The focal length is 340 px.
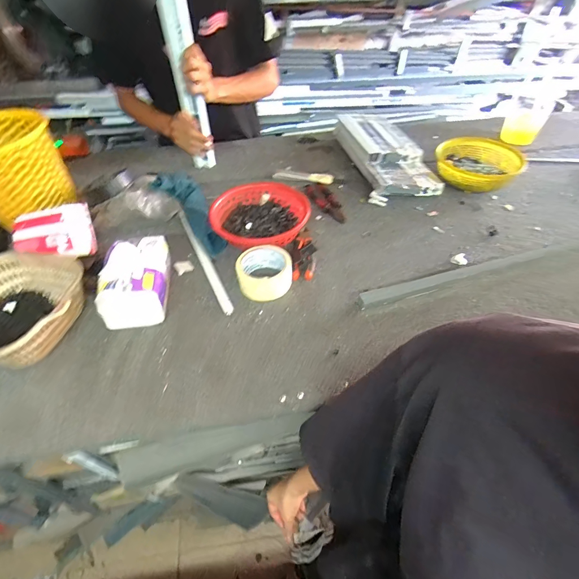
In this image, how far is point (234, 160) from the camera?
1015 millimetres

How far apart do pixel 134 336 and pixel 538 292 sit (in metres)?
0.712

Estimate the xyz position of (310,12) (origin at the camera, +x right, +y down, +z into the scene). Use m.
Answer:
(0.118, -1.580, 1.931)

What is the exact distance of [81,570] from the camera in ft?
4.111

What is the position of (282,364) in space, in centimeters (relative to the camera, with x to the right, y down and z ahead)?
(-1.0, 11.6, 52.4)

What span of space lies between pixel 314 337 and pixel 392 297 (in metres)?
0.158

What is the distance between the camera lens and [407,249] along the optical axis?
2.281 ft

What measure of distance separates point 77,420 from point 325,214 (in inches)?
23.64

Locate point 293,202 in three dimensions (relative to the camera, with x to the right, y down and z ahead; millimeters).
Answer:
(9, -192, 749)

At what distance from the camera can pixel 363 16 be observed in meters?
1.976

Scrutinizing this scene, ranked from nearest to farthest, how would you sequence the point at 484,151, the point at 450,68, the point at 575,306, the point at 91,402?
the point at 91,402
the point at 575,306
the point at 484,151
the point at 450,68

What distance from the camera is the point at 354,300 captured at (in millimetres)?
604

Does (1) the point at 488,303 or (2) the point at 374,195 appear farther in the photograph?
(2) the point at 374,195

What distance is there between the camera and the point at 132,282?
1.737 ft

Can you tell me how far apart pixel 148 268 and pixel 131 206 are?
24.1cm

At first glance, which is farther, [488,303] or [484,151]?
[484,151]

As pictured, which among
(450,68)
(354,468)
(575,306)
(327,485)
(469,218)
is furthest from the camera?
(450,68)

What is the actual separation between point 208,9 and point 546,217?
40.18 inches

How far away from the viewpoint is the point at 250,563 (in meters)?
1.265

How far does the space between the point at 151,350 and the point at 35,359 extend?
160mm

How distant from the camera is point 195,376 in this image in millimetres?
514

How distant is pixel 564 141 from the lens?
3.349 feet

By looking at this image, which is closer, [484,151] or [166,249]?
[166,249]
